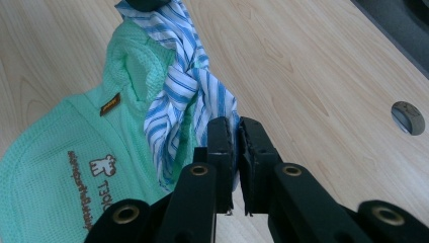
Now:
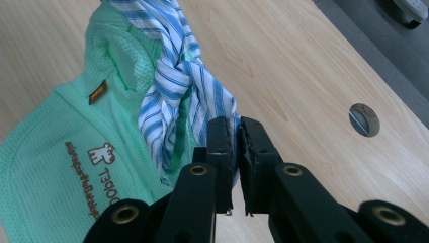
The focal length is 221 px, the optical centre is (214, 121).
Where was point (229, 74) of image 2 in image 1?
[270, 69]
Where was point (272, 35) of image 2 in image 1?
[311, 33]
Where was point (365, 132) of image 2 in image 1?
[407, 131]
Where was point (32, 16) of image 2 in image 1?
[91, 13]
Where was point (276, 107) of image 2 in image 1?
[317, 102]
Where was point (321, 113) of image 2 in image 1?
[362, 110]
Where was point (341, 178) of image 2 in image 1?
[385, 175]
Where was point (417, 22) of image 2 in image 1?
out of view
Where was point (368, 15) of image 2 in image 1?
[397, 19]
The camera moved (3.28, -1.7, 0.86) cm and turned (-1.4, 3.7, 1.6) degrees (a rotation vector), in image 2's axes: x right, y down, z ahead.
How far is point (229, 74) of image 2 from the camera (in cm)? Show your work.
Same point in image 1: (270, 69)
Lens distortion: small
Without the rotation = (270, 69) rotated by (1.4, -3.7, -1.6) degrees = (254, 63)
Shift in x = 254 − 229 = 25 px
Pixels from centre = 254 − 214 = 40 px
Depth = (focal length × move right − pixels from centre × move ahead) / shift = (221 × 3.28 − 40 × 0.86) / 25 = (724.88 − 34.4) / 25 = 690.48 / 25 = 27.6 cm
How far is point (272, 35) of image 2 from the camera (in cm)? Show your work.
Same point in image 1: (311, 33)
Lens distortion: small
Without the rotation = (311, 33) rotated by (1.4, -3.7, -1.6) degrees = (293, 27)
Shift in x = 293 − 272 = 21 px
Pixels from centre = 293 − 214 = 79 px
Depth = (focal length × move right − pixels from centre × move ahead) / shift = (221 × 3.28 − 79 × 0.86) / 21 = (724.88 − 67.94) / 21 = 656.94 / 21 = 31.3 cm
